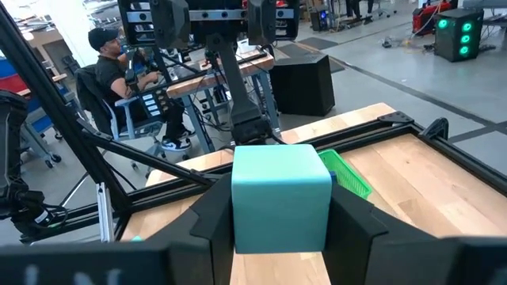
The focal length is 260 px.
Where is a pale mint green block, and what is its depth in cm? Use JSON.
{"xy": [282, 197], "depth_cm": 7.9}
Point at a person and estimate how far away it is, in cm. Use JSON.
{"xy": [108, 76], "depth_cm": 188.6}
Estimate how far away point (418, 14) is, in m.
3.62
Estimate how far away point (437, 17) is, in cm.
293.2
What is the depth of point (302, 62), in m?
2.40
